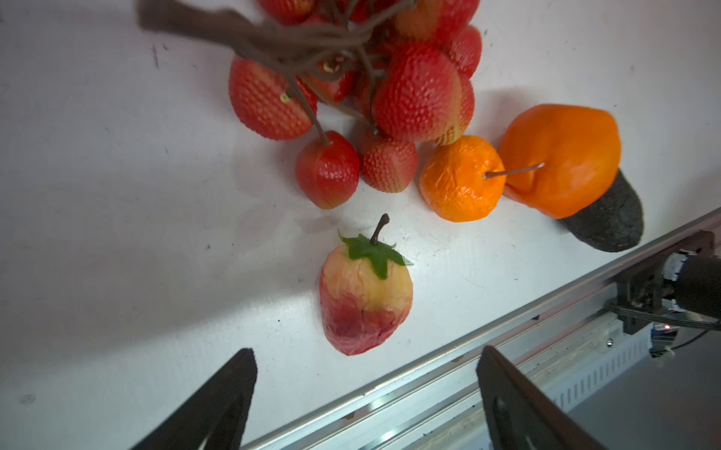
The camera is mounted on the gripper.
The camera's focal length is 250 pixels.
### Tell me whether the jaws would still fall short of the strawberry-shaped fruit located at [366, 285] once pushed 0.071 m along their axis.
no

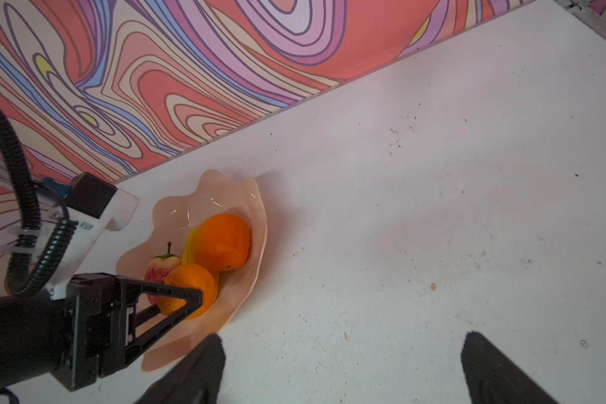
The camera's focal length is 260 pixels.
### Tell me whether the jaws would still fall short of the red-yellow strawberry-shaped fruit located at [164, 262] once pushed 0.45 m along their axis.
no

